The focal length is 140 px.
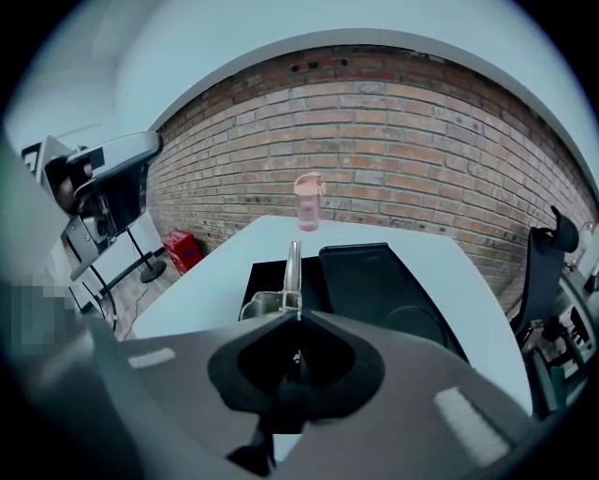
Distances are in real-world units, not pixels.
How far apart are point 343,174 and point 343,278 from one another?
484mm

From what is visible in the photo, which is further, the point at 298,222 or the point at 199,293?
the point at 298,222

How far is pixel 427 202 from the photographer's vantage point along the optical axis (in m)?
0.462

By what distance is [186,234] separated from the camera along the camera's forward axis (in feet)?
3.484

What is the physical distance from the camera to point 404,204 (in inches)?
19.90

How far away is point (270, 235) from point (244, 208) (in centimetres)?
44.1

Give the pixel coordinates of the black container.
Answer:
(374, 272)

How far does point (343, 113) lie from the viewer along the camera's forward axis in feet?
1.380

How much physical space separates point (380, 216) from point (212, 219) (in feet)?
3.616

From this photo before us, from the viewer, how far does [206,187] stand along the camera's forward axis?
85.1cm

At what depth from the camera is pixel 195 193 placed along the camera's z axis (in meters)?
0.920

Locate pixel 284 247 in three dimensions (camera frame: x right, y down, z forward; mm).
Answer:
(-40, 27, 419)

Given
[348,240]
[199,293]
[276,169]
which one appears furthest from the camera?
[276,169]

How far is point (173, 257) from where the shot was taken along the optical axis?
1.055 meters

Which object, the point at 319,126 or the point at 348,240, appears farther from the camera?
the point at 319,126

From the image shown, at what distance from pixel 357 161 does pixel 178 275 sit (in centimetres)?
205.9

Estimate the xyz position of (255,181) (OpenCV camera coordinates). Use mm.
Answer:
(-229, -304, 700)

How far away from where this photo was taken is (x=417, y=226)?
0.521 metres
